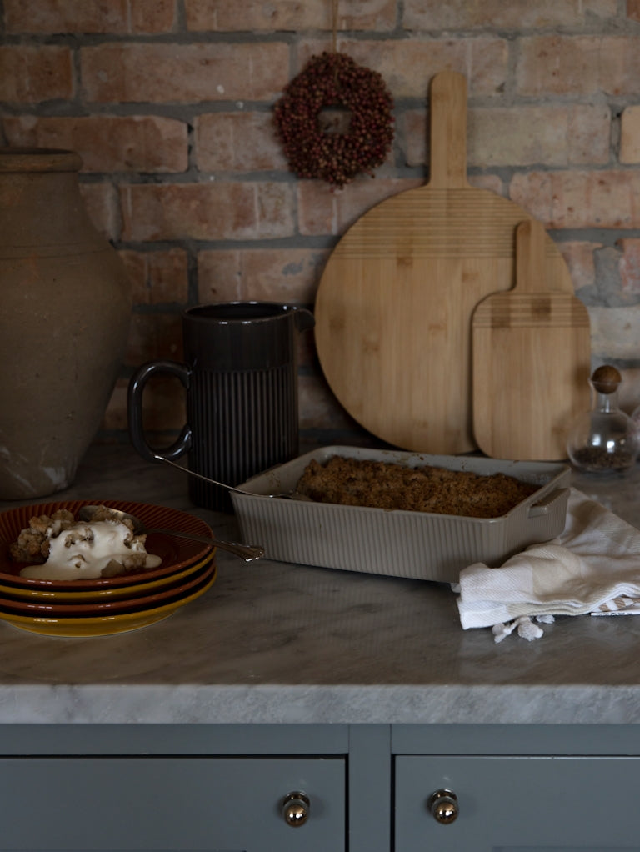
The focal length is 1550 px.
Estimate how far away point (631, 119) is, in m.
1.627
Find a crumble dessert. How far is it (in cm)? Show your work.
Pixel: (412, 488)
Endpoints: (300, 478), (532, 493)
Size in pixels = √((532 − 300)² + (493 − 478)²) = 232 px
True size ≈ 20.8 cm
Distance from the camera = focal length × true size / size in pixels = 1550 × 20.8 / 232 = 139.0 cm
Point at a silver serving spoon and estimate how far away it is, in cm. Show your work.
Pixel: (216, 542)
Endpoints: (81, 509), (263, 553)
Size in pixels = √((263 − 81)² + (553 − 509)²) = 187 px
True size ≈ 15.7 cm
Distance from the camera = focal length × true size / size in pixels = 1550 × 15.7 / 187 = 130.1 cm
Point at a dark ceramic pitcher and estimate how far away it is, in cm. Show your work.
Pixel: (231, 393)
Endpoints: (195, 503), (262, 302)
Size in pixels = √((262 − 195)² + (503 − 302)²) = 212 px
True size ≈ 20.2 cm
Distance from the camera = focal length × true size / size in pixels = 1550 × 20.2 / 212 = 147.7 cm
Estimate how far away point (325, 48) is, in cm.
162.1
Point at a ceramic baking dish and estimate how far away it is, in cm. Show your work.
Pixel: (401, 528)
Endpoints: (239, 523), (564, 515)
Size in pixels = √((564 − 239)² + (523 − 515)²) = 325 px
True size ≈ 28.1 cm
Distance from the camera = focal length × true size / size in pixels = 1550 × 28.1 / 325 = 134.0 cm
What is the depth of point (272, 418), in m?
1.482
